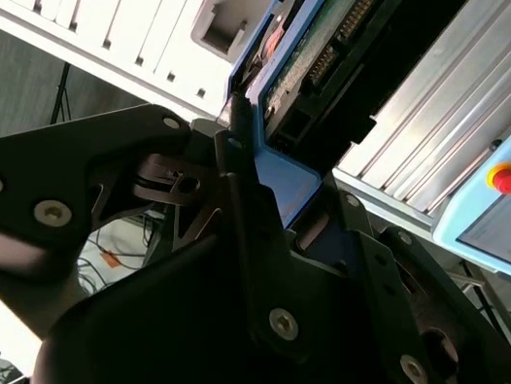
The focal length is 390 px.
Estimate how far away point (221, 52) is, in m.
0.395
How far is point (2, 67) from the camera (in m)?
1.282
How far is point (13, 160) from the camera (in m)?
0.077
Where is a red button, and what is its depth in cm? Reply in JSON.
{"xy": [506, 181], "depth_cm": 44.6}
